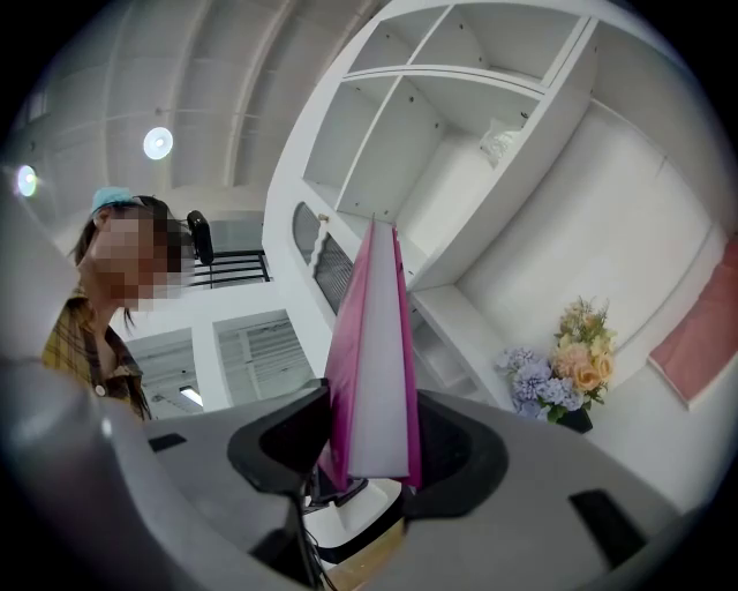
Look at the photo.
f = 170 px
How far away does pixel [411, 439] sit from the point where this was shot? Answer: 2.6 inches.
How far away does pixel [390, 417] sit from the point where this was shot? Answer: 2.8 inches.
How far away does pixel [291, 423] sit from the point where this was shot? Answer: 2.4 inches.
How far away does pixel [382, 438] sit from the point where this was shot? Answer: 2.6 inches.
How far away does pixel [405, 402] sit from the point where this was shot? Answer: 3.1 inches.
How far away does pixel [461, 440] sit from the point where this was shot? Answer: 2.0 inches.
